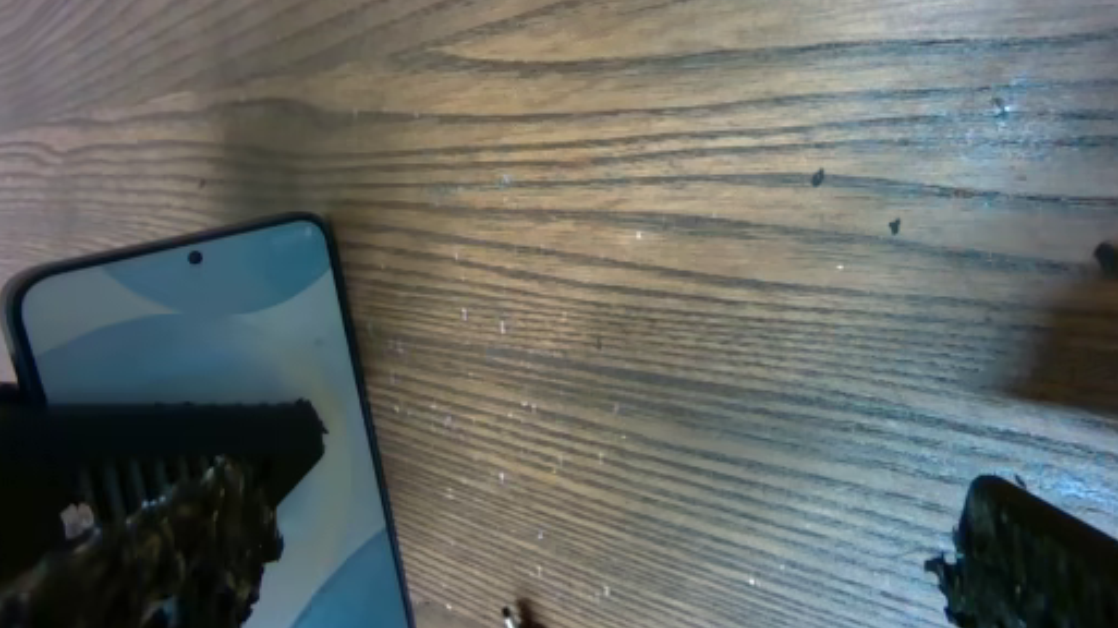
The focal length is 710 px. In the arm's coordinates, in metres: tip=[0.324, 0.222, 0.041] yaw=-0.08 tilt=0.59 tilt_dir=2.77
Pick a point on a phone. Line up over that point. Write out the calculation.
Phone: pixel (192, 319)
Where the gripper would land: (762, 373)
Error right in the picture: about -0.131 m
Error up in the picture: about -0.003 m
Picture right, in the arm's axes = (cos(yaw), sin(yaw)) = (cos(-0.08), sin(-0.08)) = (0.997, -0.080)
Picture up, in the arm's axes = (-sin(yaw), cos(yaw)) = (0.080, 0.997)
Move = error right * picture right + error up * picture up = -0.131 * (0.997, -0.080) + (-0.003) * (0.080, 0.997) = (-0.131, 0.007) m
Goal = tip + move = (0.324, 0.222) + (-0.131, 0.007) = (0.193, 0.229) m
Length of the move = sqrt((-0.131)^2 + 0.007^2) = 0.131 m
Already lined up (within 0.02 m)? 0.131 >= 0.02, so no
